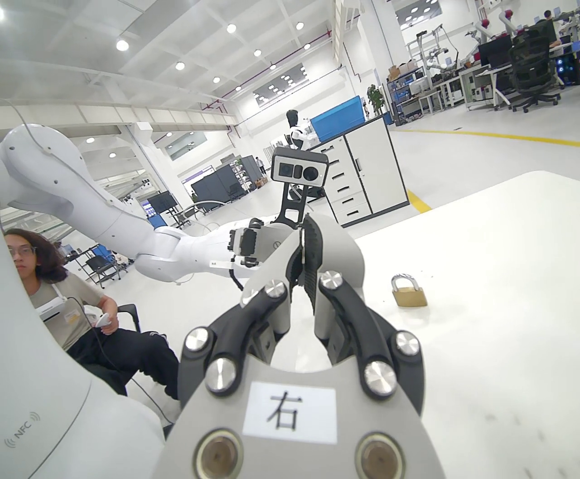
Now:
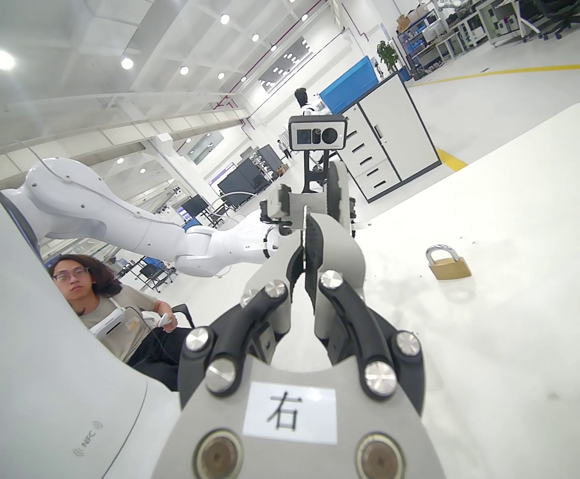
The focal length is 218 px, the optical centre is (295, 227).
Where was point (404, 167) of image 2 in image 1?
[376, 201]
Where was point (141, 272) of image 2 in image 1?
[87, 263]
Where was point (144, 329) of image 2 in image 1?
[83, 325]
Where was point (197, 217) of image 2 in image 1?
[162, 215]
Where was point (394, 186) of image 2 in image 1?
[365, 217]
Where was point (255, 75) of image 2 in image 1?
[250, 88]
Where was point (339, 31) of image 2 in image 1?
[336, 66]
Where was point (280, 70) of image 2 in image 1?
[276, 88]
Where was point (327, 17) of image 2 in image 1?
[328, 51]
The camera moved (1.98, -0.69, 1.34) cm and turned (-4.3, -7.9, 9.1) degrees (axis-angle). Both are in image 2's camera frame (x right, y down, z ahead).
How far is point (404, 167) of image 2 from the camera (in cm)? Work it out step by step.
Same point in image 1: (376, 201)
Lens distortion: small
With the camera's turn undone = (376, 201) rotated by (4.3, 7.9, -9.1) degrees = (407, 166)
Parallax in x = 407 - 404 = 3 px, too small to triangulate
Depth ≈ 200.5 cm
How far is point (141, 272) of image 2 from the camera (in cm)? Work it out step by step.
Same point in image 1: (87, 263)
Lens distortion: too large to triangulate
Depth ≈ 508.3 cm
